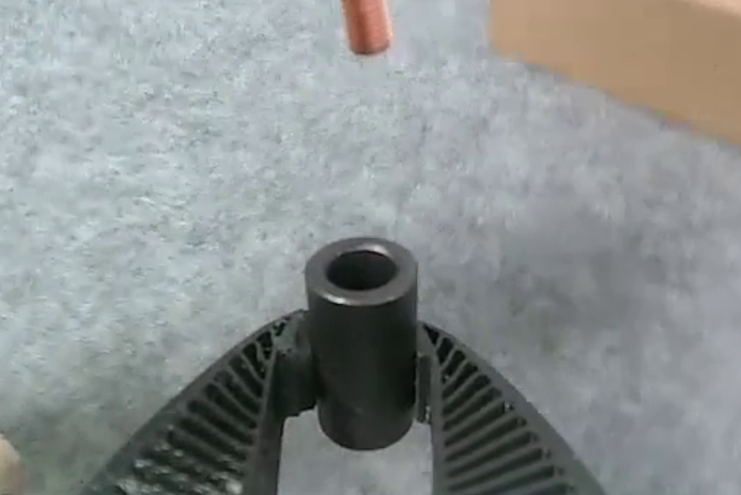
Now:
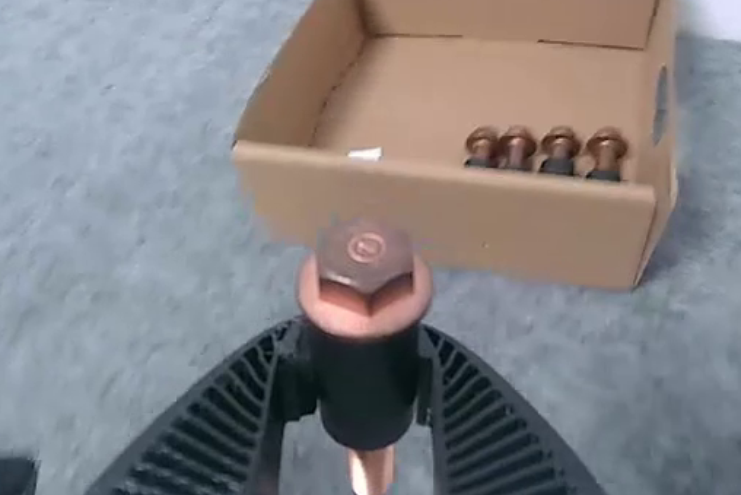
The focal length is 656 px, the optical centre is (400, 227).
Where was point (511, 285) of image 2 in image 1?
[720, 153]
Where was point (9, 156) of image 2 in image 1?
out of view
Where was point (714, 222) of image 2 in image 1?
out of view
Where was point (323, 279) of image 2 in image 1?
moved
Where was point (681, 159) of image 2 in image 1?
out of view
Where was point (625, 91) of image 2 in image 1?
out of view
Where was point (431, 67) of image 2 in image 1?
out of view
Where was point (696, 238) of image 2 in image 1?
out of view
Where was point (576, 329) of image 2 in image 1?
out of view
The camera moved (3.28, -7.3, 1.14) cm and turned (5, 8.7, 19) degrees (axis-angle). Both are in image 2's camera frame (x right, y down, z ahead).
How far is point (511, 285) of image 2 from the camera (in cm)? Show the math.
Match in image 1: (720, 153)
Lens distortion: small
With the camera's turn undone = (720, 153) rotated by (-5, -8.7, -19) degrees = (574, 135)
Parallax in y = 135 - 285 = -150 px
Pixels from centre = 135 - 227 = -92 px
Depth = (focal length * move down - pixels from centre * move ahead) / parallax = (656 * (-7.3) - (-92) * 1.14) / (-150) = (-4788.8 - (-104.88)) / (-150) = -4683.92 / (-150) = 31.2 cm
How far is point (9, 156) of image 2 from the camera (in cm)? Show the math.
Match in image 1: out of view, so can't triangulate
Depth ~ 41.9 cm
